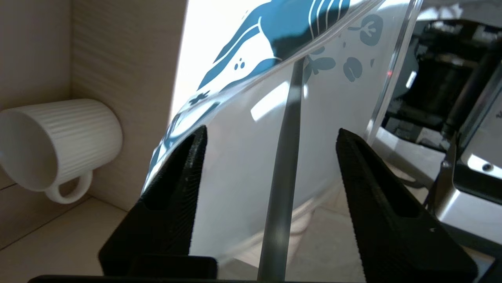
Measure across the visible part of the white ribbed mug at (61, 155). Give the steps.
True size ≈ 12.1 cm
Edges: (61, 101), (61, 203)
Size in the image = 203 - 101 = 102 px
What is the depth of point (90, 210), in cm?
36.4
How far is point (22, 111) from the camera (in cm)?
24.6
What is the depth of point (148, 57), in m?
0.297
